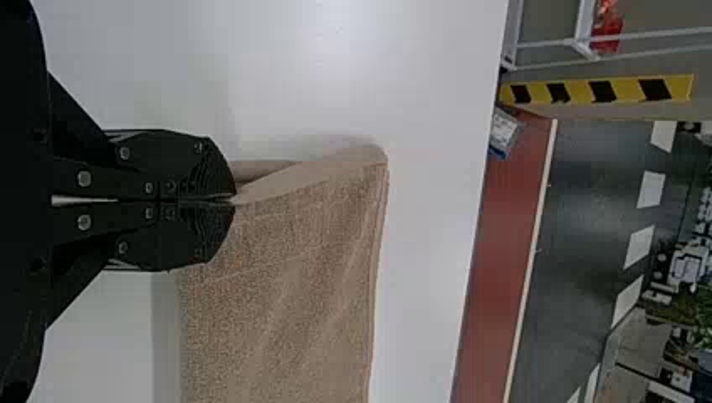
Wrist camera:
- Roughly how far is the spot at pixel 348,214 from the spot at pixel 435,150 in the actual scene, in cm? Leave out the unit.
= 13.0
- The spot at pixel 674,183 from the spot at pixel 544,192, distance, in cm? Leave out the unit.
= 682.8
- How far away from the viewer does the spot at pixel 365,78 sit, in cm? Leave out the unit.
= 28.4
- Please report the distance between the lens and the spot at pixel 674,183. (Unit: cm) Leave out the unit.
= 733.4
- What's the distance to the spot at pixel 479,101 from the camera position, in cm? Leave out the unit.
= 38.9
- Work out how far the spot at pixel 479,101 is from the spot at pixel 622,54. (Unit: cm) Leave out the unit.
= 157.1
